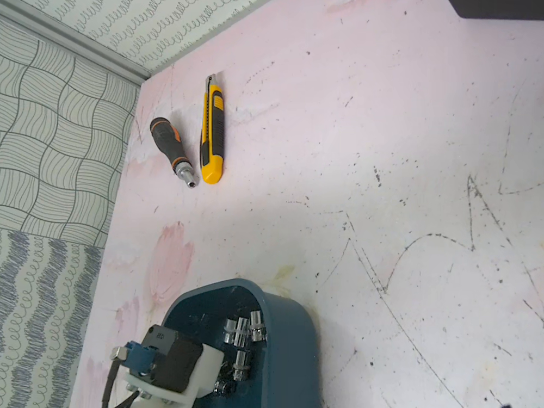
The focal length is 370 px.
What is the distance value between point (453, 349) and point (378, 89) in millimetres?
215

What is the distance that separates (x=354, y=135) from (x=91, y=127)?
62.1 cm

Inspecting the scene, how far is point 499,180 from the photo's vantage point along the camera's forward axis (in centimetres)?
22.4

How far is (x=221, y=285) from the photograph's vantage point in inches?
12.31

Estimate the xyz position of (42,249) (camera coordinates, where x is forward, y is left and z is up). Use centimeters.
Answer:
(71.5, 39.1, -7.8)

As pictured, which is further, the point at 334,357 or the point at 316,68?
the point at 316,68

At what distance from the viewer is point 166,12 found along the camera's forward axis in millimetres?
646

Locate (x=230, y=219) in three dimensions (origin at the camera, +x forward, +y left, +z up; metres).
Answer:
(0.451, 0.046, -0.018)

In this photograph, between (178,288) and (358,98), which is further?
(178,288)

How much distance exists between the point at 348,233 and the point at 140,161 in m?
0.50

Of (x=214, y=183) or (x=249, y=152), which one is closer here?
(x=249, y=152)

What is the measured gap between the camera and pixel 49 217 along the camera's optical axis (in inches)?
28.60

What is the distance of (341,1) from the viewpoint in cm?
39.9

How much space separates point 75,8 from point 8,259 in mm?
403

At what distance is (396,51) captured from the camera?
1.054 ft

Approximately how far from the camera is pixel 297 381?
0.26 m

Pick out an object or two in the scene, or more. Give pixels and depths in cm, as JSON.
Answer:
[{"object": "box wall", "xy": [293, 389], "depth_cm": 25.6}]

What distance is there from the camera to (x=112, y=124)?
0.81 meters
